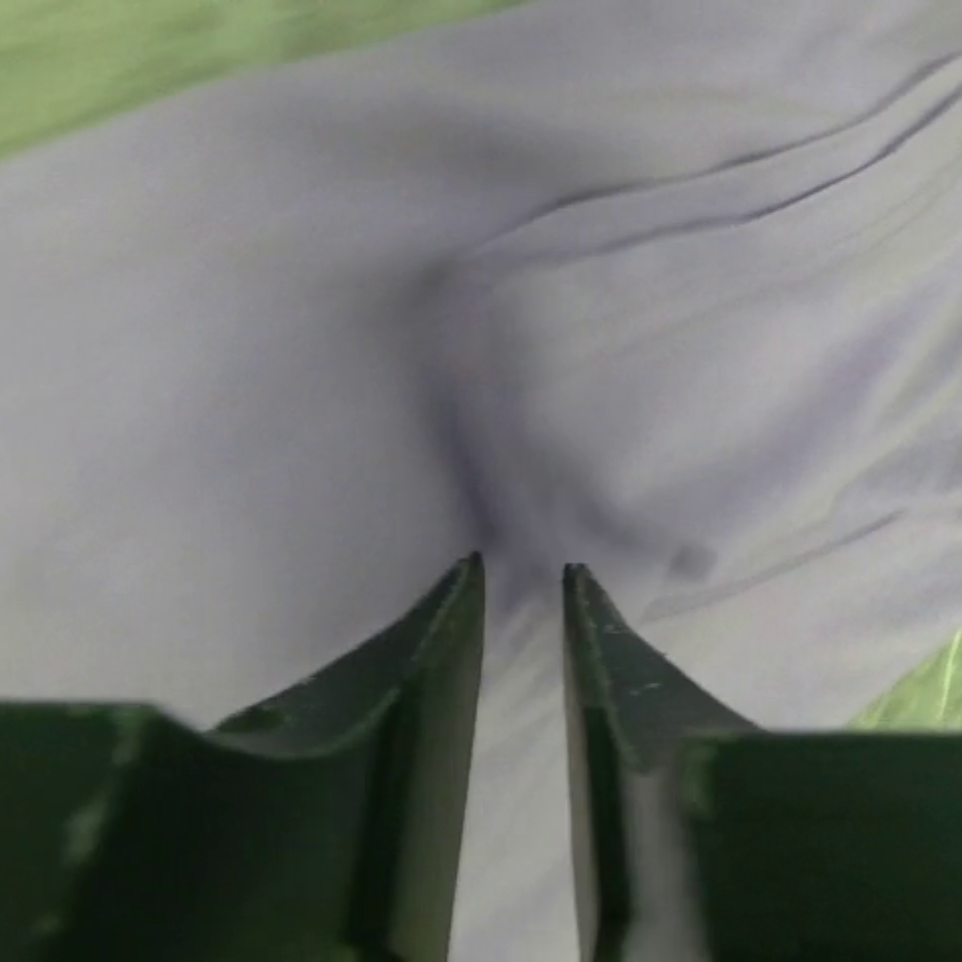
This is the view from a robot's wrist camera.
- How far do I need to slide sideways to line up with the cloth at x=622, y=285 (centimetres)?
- Right: 2.0 centimetres
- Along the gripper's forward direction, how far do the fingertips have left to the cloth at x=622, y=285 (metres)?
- Roughly 0.059 metres
